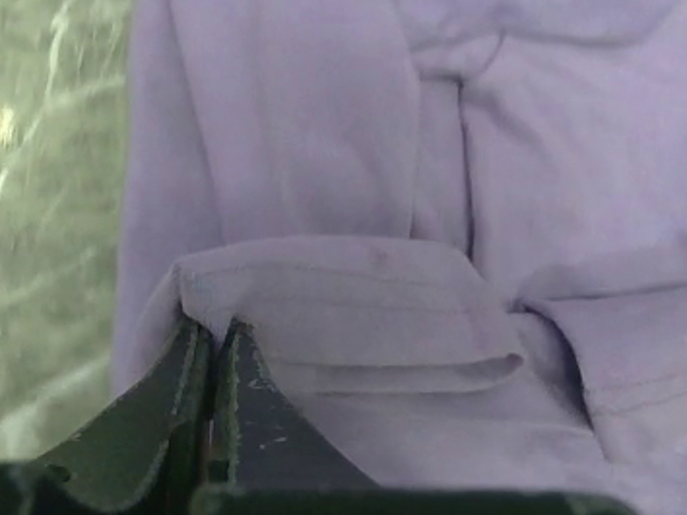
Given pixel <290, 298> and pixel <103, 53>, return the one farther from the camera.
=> pixel <103, 53>
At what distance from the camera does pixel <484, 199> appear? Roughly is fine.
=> 0.25 m
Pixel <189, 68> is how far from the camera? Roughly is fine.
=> 0.21 m
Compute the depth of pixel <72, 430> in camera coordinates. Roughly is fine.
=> 0.21 m
